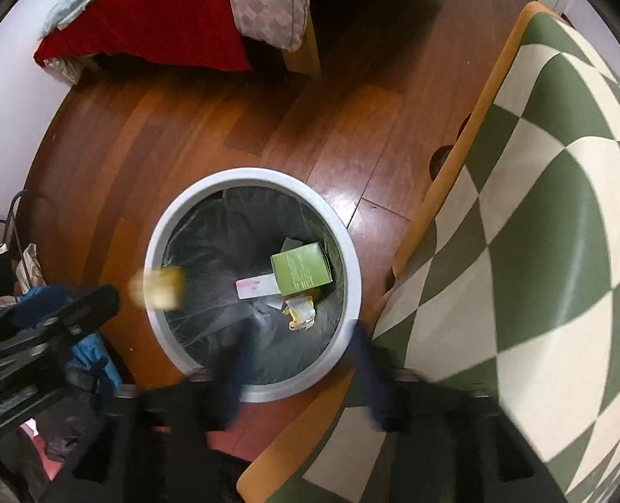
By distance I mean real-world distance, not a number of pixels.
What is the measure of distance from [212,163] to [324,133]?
273 millimetres

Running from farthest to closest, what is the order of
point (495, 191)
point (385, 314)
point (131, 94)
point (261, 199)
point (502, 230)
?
point (131, 94), point (261, 199), point (385, 314), point (495, 191), point (502, 230)

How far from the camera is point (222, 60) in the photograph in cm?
47.5

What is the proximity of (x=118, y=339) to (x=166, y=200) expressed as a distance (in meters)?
0.43

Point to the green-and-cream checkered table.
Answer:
(554,228)

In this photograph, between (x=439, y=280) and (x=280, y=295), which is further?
(x=280, y=295)

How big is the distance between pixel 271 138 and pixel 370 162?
232 millimetres

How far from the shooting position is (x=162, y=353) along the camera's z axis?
0.53 m

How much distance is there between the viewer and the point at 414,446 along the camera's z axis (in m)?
0.04

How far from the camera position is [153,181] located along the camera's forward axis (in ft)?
1.93

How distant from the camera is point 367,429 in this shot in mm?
141

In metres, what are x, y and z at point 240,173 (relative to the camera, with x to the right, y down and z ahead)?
(-0.071, -0.081, 0.252)

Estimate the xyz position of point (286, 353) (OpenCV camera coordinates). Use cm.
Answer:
(-3.1, 13.6, 32.2)

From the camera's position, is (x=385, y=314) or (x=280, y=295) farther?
(x=280, y=295)

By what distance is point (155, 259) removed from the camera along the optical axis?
0.856ft

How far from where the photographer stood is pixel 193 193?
0.26m

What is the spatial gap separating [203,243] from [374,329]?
23.9 cm

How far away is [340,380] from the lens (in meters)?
0.23
